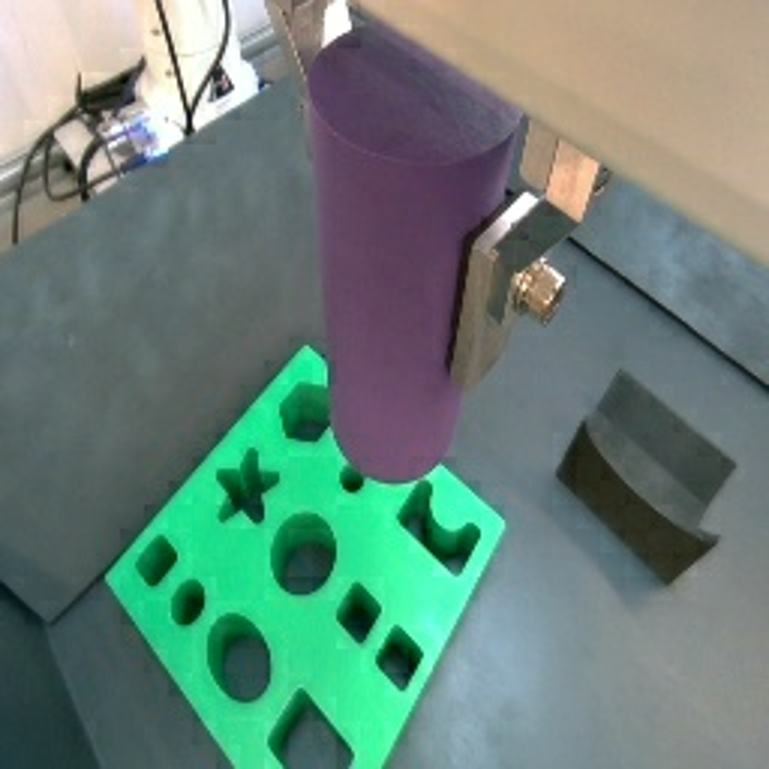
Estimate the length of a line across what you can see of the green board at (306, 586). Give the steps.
True size ~ 23.1 cm
Edges: (188, 482), (422, 688)
Size in the image = sqrt((422 - 188)**2 + (688 - 482)**2) = 312 px
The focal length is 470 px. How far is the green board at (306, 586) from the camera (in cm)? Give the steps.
Depth = focal length * true size / size in the image = 470 * 23.1 / 312 = 34.8 cm
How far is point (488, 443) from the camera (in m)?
0.488
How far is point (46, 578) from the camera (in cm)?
39.1
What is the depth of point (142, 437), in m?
0.432
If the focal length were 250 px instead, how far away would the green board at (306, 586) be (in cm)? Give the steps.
Depth = focal length * true size / size in the image = 250 * 23.1 / 312 = 18.5 cm
